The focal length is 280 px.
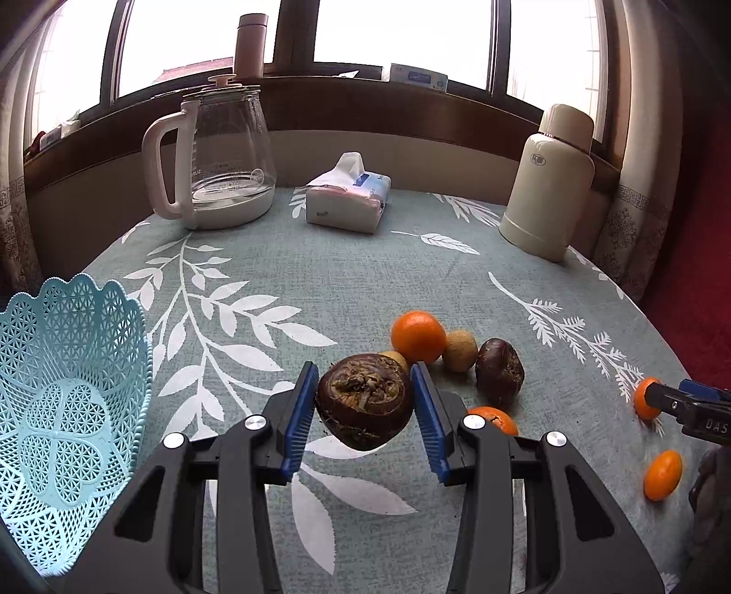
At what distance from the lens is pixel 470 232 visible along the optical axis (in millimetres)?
387

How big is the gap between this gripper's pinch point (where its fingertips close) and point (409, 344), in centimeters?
5.0

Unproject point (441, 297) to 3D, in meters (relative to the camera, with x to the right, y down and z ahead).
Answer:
(0.071, -0.002, 0.251)

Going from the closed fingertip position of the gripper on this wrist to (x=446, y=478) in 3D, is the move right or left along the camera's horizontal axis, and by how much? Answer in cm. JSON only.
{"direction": "right", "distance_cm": 2.2}

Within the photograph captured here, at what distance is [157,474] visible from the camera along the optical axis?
0.049 metres

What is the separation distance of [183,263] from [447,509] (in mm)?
304

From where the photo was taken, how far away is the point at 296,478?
118 millimetres

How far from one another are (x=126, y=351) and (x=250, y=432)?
0.135 meters

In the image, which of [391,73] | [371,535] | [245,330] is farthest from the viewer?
[391,73]

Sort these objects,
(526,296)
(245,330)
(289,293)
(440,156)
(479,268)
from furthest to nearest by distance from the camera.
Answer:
(440,156) → (479,268) → (526,296) → (289,293) → (245,330)

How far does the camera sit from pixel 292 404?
0.280ft

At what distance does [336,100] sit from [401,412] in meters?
0.552

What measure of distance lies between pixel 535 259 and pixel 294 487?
39.3cm

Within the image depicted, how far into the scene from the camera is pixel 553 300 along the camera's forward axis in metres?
0.270

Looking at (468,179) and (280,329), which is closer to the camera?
(280,329)

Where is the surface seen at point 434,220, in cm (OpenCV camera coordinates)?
(11.0, -12.3, 41.1)

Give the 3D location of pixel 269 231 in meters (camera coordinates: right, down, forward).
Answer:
(-0.113, -0.082, 0.321)

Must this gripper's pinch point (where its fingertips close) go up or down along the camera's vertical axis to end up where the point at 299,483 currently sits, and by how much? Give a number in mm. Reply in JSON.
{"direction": "down", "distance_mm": 57}

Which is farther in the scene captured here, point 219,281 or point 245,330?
point 219,281

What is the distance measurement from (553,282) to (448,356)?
23.1 centimetres

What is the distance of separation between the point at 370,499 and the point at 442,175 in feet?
1.988

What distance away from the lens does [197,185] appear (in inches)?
12.05

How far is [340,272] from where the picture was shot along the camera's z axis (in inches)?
10.23

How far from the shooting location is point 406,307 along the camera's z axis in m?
0.235

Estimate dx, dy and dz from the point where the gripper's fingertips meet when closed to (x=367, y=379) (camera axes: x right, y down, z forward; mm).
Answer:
(2, -5, -26)

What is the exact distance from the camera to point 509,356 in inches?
6.56

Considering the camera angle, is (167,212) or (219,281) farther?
(167,212)
